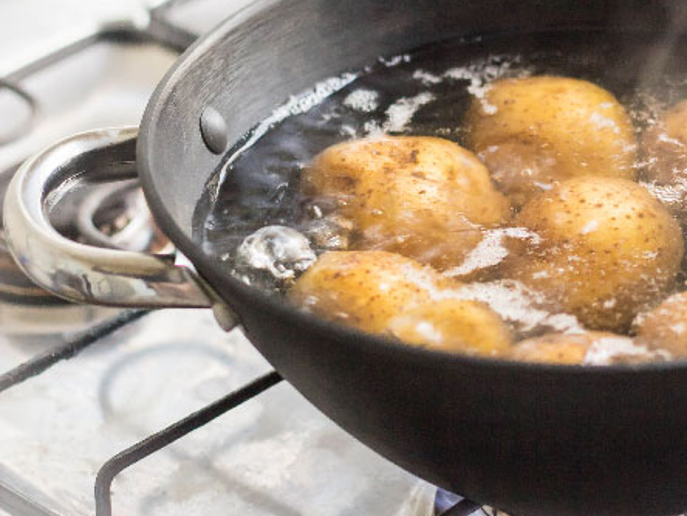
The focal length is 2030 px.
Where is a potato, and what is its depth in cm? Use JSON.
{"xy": [399, 302], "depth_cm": 64.4}
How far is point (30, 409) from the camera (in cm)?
75.5
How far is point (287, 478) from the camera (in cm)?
72.3
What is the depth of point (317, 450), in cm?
73.5
